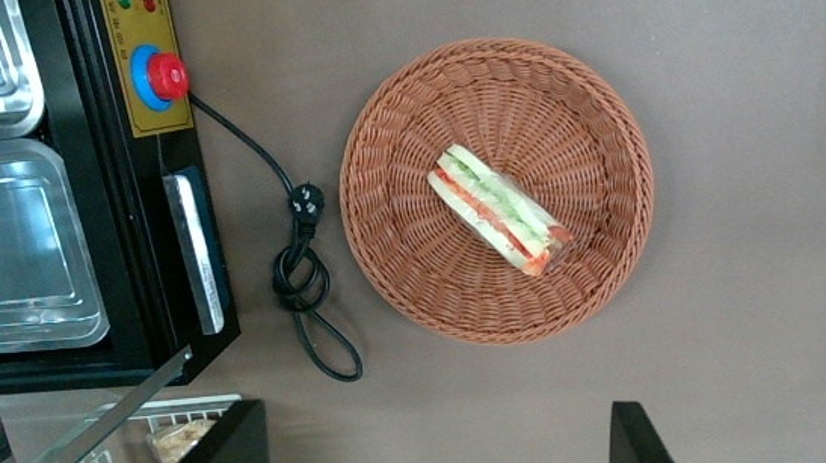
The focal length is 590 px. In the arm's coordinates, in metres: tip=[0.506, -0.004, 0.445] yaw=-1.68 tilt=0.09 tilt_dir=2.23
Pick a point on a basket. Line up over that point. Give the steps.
Basket: at (518, 101)
Spot straight below the gripper: (498, 185)
Gap right in the picture ≈ 0.017 m
Gap up in the picture ≈ 0.071 m
Picture right, in the arm's axes = (cos(yaw), sin(yaw)) = (cos(-1.68), sin(-1.68)) = (-0.109, -0.994)
Picture up, in the arm's axes = (-sin(yaw), cos(yaw)) = (0.994, -0.109)
Move = gap right × picture right + gap up × picture up = 0.017 × (-0.109, -0.994) + 0.071 × (0.994, -0.109) = (0.069, -0.025) m
New position = tip + move = (0.506, -0.004) + (0.069, -0.025) = (0.575, -0.029) m
Length of the move = √(0.069² + (-0.025)²) = 0.073 m
Lined up to begin with (within 0.02 m)? 0.073 ≥ 0.02, so no
